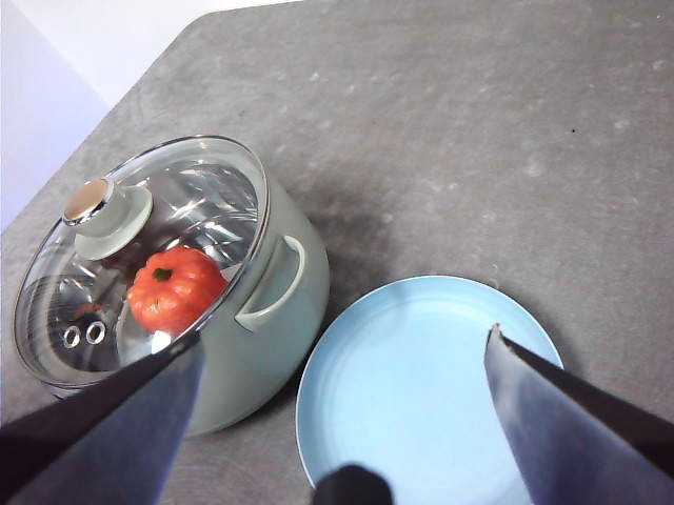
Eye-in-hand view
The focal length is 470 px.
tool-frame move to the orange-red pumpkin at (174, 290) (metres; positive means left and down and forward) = 0.140, 0.099, 0.237
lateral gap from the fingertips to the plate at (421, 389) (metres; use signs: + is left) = -0.060
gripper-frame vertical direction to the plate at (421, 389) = down
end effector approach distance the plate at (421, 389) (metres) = 0.190
